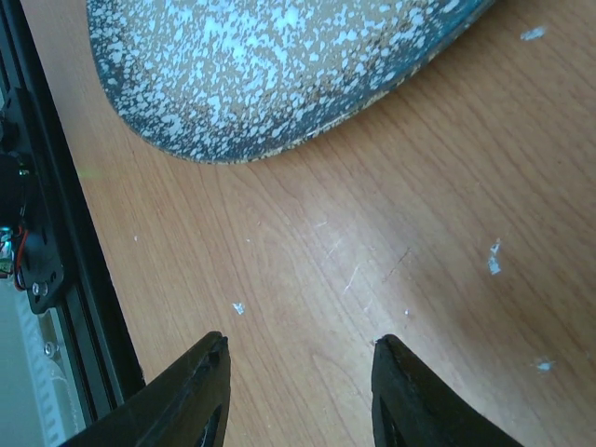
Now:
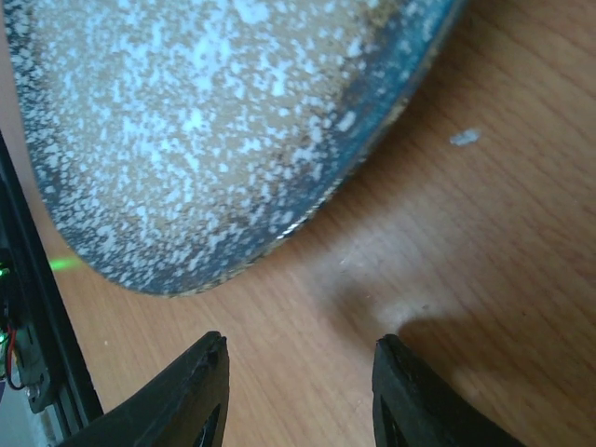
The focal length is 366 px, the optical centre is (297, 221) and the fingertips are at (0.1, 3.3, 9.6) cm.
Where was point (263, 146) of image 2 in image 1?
[359, 36]
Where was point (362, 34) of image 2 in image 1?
out of view
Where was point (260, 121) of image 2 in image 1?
[359, 16]
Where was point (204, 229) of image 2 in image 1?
[288, 106]
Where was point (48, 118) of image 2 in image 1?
[115, 18]
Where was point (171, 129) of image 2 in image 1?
[262, 27]
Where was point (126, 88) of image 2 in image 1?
out of view
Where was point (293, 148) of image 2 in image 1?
[392, 33]
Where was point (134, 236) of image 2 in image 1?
[204, 121]
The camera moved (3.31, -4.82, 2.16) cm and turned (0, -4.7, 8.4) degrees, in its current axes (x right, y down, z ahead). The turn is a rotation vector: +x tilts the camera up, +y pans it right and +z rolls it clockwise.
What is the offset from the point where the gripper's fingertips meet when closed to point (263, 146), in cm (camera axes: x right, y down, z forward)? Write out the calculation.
Match in image 1: (359, 36)
Lens distortion: small
Without the rotation = (359, 36) rotated by (0, 4.7, -8.4) degrees = (362, 24)
Shift in y = 24 - 146 = -122 px
Pixels from centre = 24 - 221 = -197 px
Depth = (focal length · move down - pixels from centre · move ahead) / shift = (366 · (-4.82) - (-197) · 2.16) / (-122) = (-1764.12 - (-425.52)) / (-122) = -1338.6 / (-122) = 11.0 cm
Right of the camera = (x - centre x) · depth / focal length = (263 - 297) · 11.0 / 366 = -1.0 cm
Down from the camera = (y - centre y) · depth / focal length = (146 - 221) · 11.0 / 366 = -2.3 cm
Offset = (right, down, depth) - fingertips = (-1.0, -2.3, 11.0) - (0.1, 3.3, 9.6) = (-1.1, -5.6, 1.4) cm
Between the fingers? no
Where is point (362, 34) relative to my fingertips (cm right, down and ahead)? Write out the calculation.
Match in image 1: out of view, so can't triangulate
Depth by eye ≈ 8.3 cm
Right of the camera = (x - centre x) · depth / focal length = (362 - 297) · 8.3 / 366 = 1.5 cm
Down from the camera = (y - centre y) · depth / focal length = (34 - 221) · 8.3 / 366 = -4.2 cm
Offset = (right, down, depth) - fingertips = (1.5, -4.2, 8.3) - (0.1, 3.3, 9.6) = (1.4, -7.5, -1.3) cm
Between the fingers? no
